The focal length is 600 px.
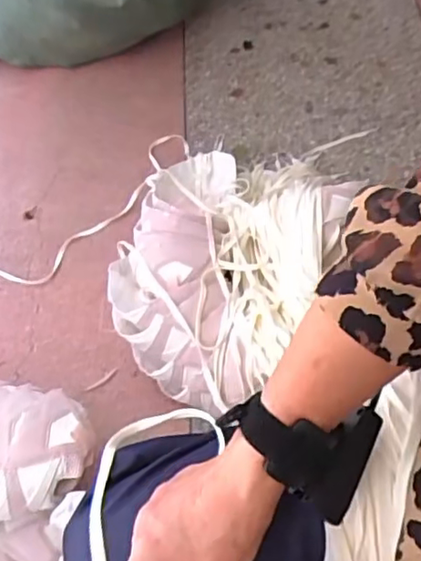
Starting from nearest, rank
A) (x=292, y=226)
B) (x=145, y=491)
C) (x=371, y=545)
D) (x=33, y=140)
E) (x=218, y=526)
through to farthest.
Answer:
(x=218, y=526), (x=371, y=545), (x=145, y=491), (x=292, y=226), (x=33, y=140)

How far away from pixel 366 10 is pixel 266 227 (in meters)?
0.799

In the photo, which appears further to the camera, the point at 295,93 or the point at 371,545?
the point at 295,93

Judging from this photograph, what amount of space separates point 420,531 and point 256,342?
1.356 feet

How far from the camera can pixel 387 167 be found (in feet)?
3.625

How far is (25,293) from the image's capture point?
3.295 feet

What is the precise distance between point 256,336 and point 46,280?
0.433 metres

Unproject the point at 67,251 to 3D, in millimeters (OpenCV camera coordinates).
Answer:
(-249, -52, 1042)

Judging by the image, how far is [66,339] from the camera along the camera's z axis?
0.962 metres

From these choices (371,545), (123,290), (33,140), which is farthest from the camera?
(33,140)

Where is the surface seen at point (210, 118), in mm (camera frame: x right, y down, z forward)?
(-1, -329, 1190)

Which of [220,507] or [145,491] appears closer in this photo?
[220,507]

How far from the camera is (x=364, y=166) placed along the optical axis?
1.112 metres

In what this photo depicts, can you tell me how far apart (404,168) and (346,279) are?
861 mm

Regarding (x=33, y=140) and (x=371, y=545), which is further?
(x=33, y=140)

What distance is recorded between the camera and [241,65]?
4.210ft

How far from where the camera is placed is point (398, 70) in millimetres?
1258

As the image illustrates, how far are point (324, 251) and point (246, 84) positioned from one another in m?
0.563

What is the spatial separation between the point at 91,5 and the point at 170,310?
61.1 centimetres

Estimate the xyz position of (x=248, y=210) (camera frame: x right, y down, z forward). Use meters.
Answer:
(0.058, -0.109, 0.910)

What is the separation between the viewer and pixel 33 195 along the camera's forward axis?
1.119 meters

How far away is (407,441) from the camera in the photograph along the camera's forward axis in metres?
0.393

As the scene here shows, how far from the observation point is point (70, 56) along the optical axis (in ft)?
3.998
